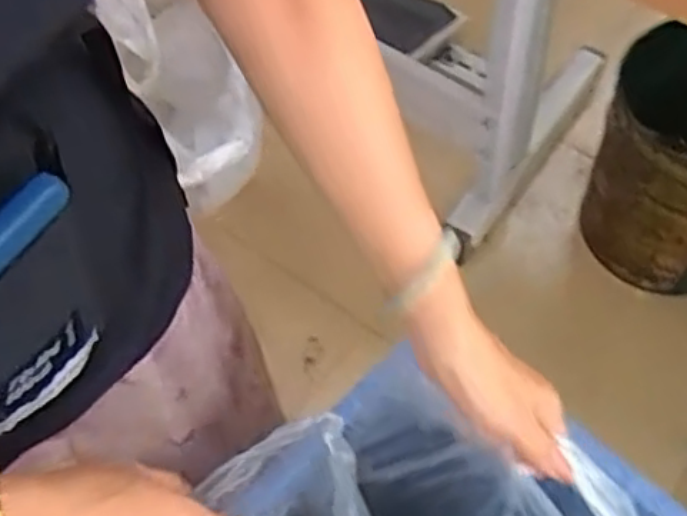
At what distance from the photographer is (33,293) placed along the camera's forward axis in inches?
15.15

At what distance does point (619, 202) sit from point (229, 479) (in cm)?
93.0

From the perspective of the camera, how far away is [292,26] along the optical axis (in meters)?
0.42

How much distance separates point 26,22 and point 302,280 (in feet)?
4.02

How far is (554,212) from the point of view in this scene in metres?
1.60

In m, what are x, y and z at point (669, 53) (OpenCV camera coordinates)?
(0.522, -0.327, 1.325)

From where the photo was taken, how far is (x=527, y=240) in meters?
1.62

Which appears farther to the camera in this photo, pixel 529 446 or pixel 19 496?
pixel 529 446

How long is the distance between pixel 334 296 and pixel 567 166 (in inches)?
20.77

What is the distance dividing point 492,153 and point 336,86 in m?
0.97

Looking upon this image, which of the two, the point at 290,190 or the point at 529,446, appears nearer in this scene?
the point at 529,446

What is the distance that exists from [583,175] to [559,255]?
15.8cm

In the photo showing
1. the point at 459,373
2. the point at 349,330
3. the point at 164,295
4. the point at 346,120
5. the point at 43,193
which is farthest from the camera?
the point at 349,330

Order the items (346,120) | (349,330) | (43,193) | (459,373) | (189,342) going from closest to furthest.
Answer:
(43,193), (346,120), (459,373), (189,342), (349,330)

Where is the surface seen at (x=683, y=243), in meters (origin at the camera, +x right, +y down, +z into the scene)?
(0.522, -0.022, 1.283)

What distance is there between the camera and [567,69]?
5.338 ft

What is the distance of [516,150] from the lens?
147.1 centimetres

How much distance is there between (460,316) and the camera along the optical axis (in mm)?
486

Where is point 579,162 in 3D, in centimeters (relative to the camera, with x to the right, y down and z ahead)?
(45.1, -18.3, 160.0)

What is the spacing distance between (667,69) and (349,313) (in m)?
0.66

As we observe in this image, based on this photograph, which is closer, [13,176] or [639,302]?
[13,176]

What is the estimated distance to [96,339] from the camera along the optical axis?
1.555ft

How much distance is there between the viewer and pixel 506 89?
123.5cm
